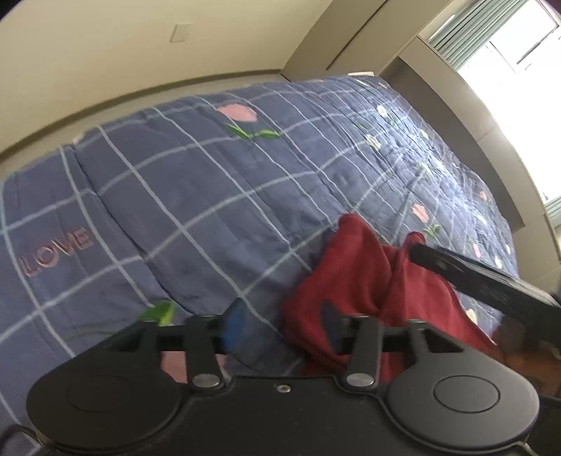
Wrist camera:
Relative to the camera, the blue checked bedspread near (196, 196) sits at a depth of 0.200 m.
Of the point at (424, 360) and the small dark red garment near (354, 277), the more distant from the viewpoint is the small dark red garment near (354, 277).
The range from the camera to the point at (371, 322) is 0.092 m.
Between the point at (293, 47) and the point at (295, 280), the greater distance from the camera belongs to the point at (293, 47).
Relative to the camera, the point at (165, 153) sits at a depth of 0.202 m.
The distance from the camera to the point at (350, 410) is 0.050 m.
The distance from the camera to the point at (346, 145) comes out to 0.381 m.
